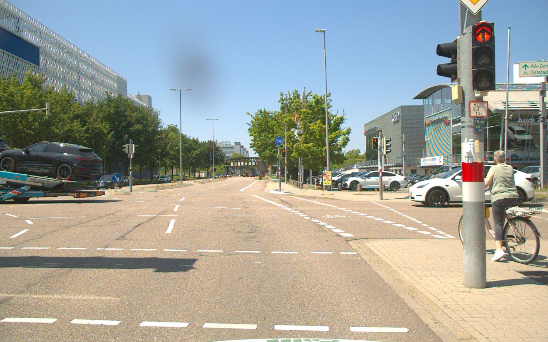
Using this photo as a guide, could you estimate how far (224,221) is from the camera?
43.4 feet

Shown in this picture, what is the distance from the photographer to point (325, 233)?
1085cm

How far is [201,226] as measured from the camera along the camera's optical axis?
12.0 meters

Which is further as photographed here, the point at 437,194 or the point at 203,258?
the point at 437,194

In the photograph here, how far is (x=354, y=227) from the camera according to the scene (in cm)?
1186

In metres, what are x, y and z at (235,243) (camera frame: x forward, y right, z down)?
(9.35, -0.88, 1.45)

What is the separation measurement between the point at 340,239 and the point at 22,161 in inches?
699

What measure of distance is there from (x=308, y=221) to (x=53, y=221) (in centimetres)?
747

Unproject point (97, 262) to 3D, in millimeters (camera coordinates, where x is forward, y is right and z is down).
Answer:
(7393, -2899, 1439)

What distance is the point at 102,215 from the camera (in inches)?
597

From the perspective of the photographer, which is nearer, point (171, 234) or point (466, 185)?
point (466, 185)

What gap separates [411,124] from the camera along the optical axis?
248 feet

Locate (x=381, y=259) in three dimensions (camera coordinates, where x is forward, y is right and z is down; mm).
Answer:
(7770, 1740, 1471)

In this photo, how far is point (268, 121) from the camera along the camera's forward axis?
66299mm

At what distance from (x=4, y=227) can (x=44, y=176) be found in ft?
32.3

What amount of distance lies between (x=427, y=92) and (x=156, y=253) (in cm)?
5968

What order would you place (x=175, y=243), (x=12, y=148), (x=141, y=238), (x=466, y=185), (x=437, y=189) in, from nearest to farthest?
(x=466, y=185), (x=175, y=243), (x=141, y=238), (x=437, y=189), (x=12, y=148)

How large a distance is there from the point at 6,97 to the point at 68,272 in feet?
169

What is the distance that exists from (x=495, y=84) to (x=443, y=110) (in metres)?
54.5

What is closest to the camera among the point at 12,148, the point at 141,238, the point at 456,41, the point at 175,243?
the point at 456,41

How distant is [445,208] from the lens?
55.7 feet

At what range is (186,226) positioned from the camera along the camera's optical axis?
39.5 feet

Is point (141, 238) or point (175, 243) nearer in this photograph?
point (175, 243)
